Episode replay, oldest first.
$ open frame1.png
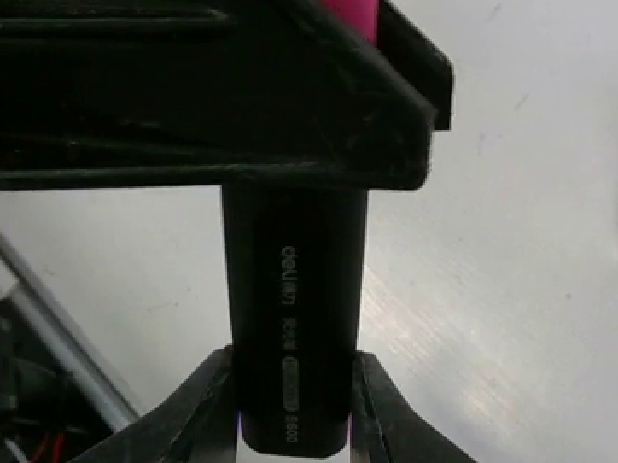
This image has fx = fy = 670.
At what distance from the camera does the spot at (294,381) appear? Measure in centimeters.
13.3 centimetres

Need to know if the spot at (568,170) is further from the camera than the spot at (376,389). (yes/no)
yes

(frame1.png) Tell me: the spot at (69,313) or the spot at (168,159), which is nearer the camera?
the spot at (168,159)

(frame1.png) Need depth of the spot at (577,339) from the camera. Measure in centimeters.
45.6 centimetres

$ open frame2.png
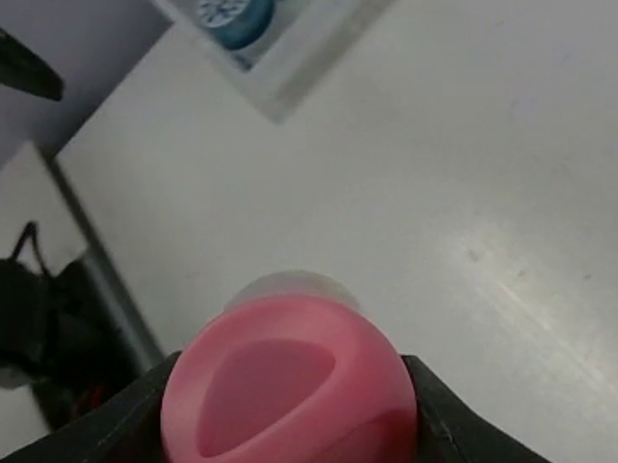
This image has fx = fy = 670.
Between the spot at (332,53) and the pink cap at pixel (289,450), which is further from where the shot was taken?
the spot at (332,53)

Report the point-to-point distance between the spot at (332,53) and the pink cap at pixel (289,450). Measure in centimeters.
52.7 centimetres

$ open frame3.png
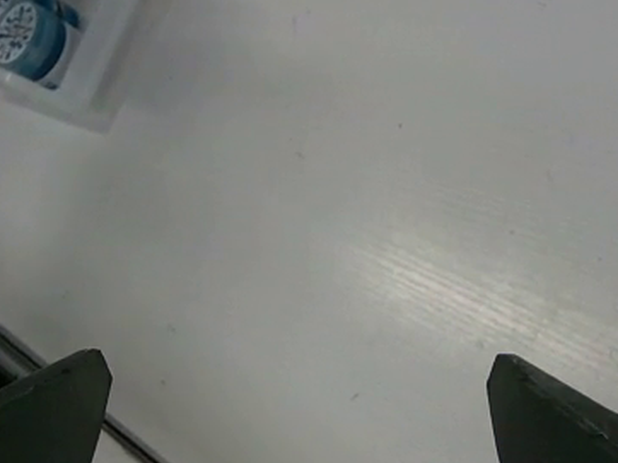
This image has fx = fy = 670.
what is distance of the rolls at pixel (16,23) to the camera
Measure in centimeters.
60.8 centimetres

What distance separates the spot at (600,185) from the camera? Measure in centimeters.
36.9 centimetres

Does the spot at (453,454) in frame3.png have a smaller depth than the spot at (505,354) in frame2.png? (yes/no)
yes

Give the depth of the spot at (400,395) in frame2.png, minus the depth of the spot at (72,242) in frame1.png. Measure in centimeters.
-49.7 centimetres

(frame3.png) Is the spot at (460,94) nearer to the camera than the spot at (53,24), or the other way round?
the spot at (460,94)

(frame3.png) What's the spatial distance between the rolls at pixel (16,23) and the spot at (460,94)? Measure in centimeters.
40.7 centimetres

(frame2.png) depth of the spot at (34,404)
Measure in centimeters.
62.3 centimetres

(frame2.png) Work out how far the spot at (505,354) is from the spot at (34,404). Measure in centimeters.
44.2 centimetres

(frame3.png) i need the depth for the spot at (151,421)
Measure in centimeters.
48.7 centimetres

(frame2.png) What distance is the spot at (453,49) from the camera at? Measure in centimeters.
53.2 centimetres

